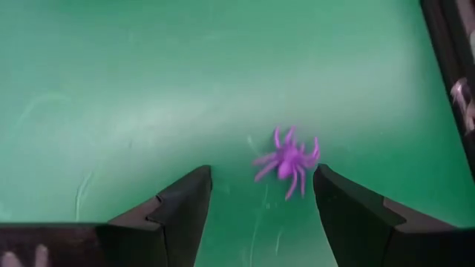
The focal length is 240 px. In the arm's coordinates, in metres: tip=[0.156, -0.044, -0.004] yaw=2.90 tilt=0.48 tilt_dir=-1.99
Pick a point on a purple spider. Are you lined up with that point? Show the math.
Purple spider: at (289, 157)
Going straight down, the gripper lands at: (261, 175)
Error right in the image ≈ 0.014 m
Error up in the image ≈ 0.007 m
Image right, in the arm's axes = (cos(yaw), sin(yaw)) = (cos(2.90), sin(2.90)) = (-0.971, 0.239)
Image up, in the arm's axes = (-sin(yaw), cos(yaw)) = (-0.239, -0.971)
Move = error right × image right + error up × image up = 0.014 × (-0.971, 0.239) + 0.007 × (-0.239, -0.971) = (-0.015, -0.003) m
Target = tip + move = (0.156, -0.044) + (-0.015, -0.003) = (0.141, -0.047) m
Distance to move = √((-0.015)² + (-0.003)²) = 0.015 m
Lined up (within 0.02 m)? 0.015 < 0.02, so yes
